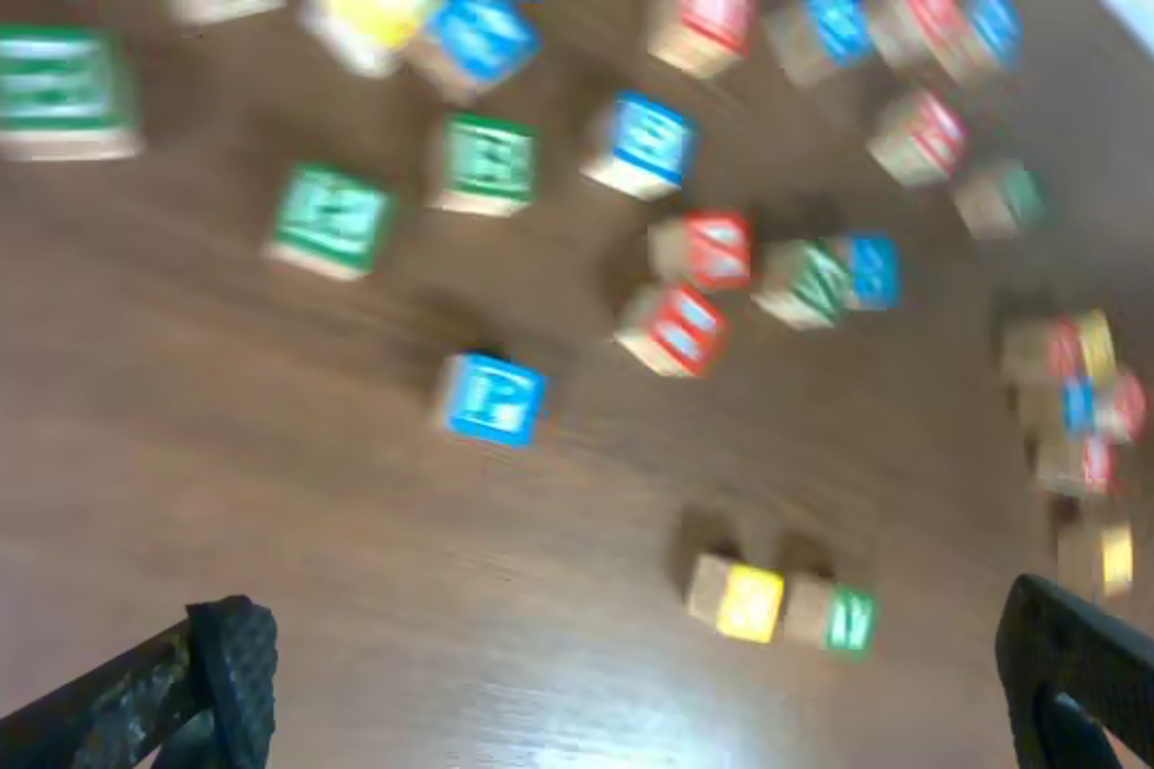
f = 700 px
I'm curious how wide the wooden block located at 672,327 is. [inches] approx. 1.8 in
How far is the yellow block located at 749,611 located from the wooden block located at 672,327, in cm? approx. 13.7 cm
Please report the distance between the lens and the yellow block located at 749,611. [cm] approx. 32.2 cm
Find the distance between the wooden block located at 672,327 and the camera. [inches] approx. 11.9 in
